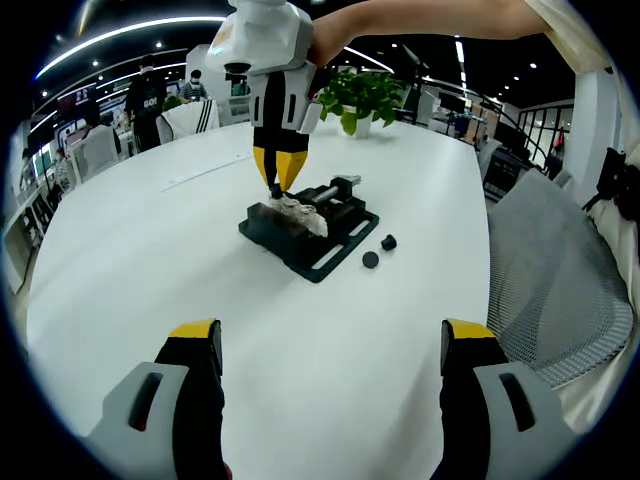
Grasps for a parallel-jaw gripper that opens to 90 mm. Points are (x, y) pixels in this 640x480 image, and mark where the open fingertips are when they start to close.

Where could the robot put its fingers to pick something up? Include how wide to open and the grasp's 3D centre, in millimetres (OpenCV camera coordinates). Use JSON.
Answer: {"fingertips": [[373, 241], [403, 251]], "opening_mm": 40, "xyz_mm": [75, 19, 255]}

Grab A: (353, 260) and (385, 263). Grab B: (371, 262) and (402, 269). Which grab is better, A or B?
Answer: A

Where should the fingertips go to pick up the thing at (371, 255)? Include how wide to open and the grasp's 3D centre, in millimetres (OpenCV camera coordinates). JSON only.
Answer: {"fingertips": [[352, 257], [386, 266]], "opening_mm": 40, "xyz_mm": [47, 34, 232]}

